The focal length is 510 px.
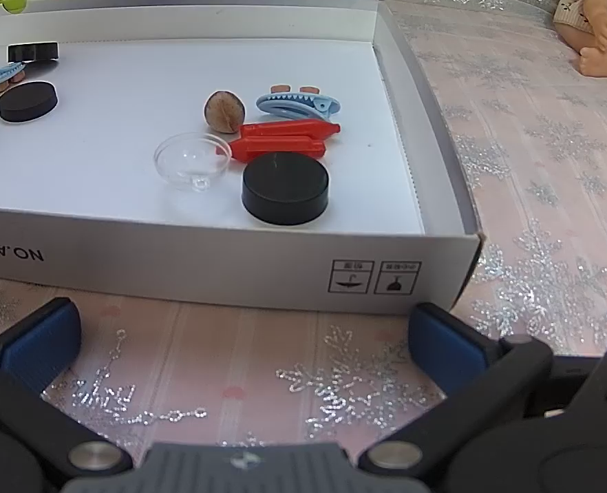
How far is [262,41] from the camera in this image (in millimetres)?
311

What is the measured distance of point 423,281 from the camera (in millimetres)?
153

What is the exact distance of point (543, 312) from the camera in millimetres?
170

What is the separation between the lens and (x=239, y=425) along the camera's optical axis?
135mm

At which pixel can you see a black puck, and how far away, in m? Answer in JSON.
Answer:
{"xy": [286, 188], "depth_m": 0.192}

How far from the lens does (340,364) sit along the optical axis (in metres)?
0.152

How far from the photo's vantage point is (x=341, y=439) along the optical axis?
0.135m

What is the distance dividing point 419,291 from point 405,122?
11.1 centimetres

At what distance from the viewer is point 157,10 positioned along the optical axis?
30.0 cm

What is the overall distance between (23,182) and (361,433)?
17.1 centimetres

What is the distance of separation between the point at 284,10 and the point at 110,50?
116 mm

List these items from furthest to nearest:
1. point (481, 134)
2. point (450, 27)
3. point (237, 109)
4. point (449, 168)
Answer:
point (450, 27) > point (481, 134) > point (237, 109) > point (449, 168)

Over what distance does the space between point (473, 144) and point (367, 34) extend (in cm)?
11.9

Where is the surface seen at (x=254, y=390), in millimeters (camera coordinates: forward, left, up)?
(144, 13, -42)

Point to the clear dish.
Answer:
(193, 162)

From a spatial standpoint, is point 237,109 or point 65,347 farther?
point 237,109

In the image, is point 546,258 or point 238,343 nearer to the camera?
point 238,343

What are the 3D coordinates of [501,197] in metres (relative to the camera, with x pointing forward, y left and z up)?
(0.215, -0.088, 0.020)

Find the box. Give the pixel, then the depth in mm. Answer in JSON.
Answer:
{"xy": [144, 250], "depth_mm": 146}

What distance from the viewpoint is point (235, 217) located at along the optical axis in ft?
0.634
